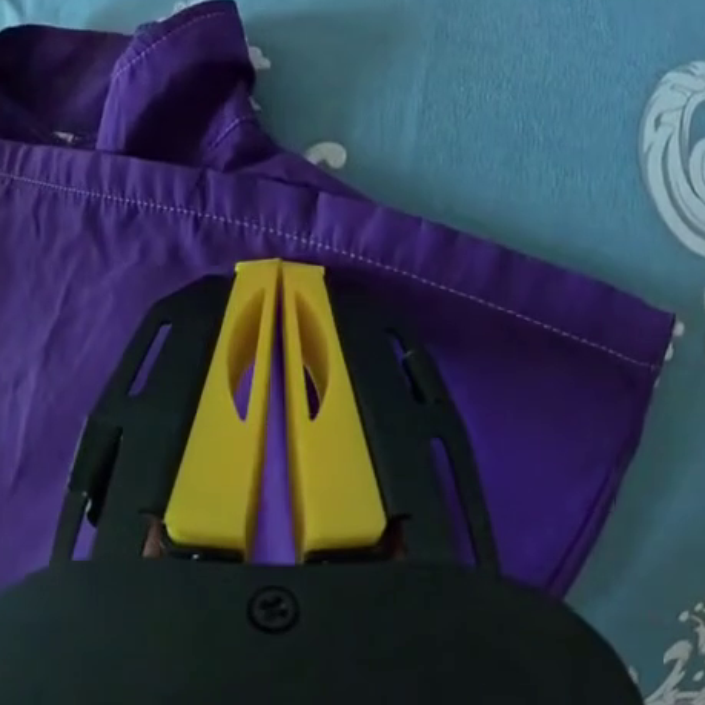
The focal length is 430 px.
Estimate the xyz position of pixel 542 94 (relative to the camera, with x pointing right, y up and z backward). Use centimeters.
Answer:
(10.1, 12.2, -18.1)

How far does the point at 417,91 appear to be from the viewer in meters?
0.194

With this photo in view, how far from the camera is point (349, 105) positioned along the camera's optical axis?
201 mm

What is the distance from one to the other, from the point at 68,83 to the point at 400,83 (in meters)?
0.243

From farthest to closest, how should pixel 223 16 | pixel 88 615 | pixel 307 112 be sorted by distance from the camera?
pixel 307 112 > pixel 223 16 > pixel 88 615

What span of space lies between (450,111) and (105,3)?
0.298m

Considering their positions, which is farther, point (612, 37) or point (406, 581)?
point (612, 37)

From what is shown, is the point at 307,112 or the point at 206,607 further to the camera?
the point at 307,112

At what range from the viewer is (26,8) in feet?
0.824

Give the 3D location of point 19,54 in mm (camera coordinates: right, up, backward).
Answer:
(-263, 231, -216)

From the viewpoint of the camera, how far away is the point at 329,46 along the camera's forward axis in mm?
201

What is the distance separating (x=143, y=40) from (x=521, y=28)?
7.92 inches

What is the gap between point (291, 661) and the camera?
4.6 cm

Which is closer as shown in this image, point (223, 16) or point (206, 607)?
point (206, 607)

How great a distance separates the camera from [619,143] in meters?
0.176

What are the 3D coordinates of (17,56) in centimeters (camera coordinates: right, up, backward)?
(-26.4, 23.0, -21.6)

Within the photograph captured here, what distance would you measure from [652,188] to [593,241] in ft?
0.142

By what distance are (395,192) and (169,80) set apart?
12.8cm

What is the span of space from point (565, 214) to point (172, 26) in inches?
8.44

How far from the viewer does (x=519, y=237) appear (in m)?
0.190

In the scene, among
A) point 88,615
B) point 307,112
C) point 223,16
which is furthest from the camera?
point 307,112

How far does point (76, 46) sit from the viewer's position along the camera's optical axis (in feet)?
0.724

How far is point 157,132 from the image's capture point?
186 millimetres
